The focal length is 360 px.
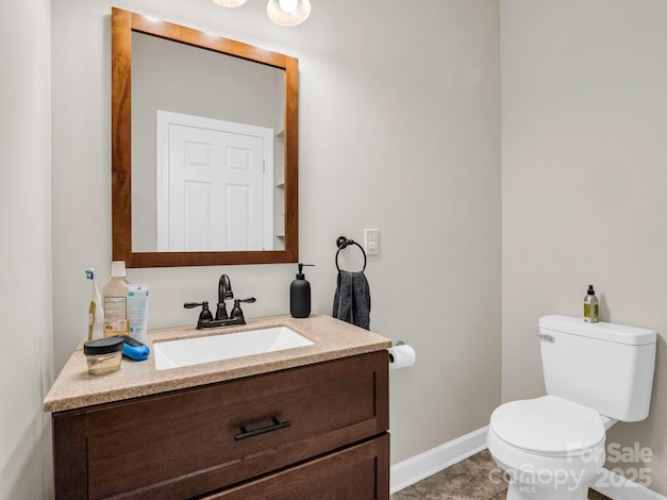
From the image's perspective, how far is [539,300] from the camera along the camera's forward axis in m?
2.00

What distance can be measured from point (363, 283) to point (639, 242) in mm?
1262

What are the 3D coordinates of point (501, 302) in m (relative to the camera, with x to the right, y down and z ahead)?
(1.04, 0.32, 2.21)

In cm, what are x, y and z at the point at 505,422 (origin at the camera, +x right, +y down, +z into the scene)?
(67, 67, 139)

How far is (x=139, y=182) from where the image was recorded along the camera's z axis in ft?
4.02

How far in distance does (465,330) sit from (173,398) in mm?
1667

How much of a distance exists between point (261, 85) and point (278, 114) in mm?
124

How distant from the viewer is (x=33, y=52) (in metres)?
0.94

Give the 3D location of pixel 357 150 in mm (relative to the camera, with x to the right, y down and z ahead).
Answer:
(114, -462, 1668)

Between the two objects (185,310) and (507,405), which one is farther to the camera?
(507,405)

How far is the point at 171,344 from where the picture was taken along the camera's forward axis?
3.68 ft

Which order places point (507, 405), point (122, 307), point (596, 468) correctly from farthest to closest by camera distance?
point (507, 405) → point (596, 468) → point (122, 307)

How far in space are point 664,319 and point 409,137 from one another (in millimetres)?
1382

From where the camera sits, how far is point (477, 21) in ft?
6.85

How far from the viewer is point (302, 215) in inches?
60.1

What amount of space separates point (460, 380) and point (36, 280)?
6.42 ft

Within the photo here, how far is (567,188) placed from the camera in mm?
1878

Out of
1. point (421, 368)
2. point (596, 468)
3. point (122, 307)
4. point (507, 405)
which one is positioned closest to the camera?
point (122, 307)

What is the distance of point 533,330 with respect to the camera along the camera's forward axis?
2032mm

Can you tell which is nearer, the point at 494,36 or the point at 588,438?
the point at 588,438

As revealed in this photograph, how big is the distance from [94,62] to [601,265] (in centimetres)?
225

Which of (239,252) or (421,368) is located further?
(421,368)

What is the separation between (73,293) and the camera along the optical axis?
114 cm
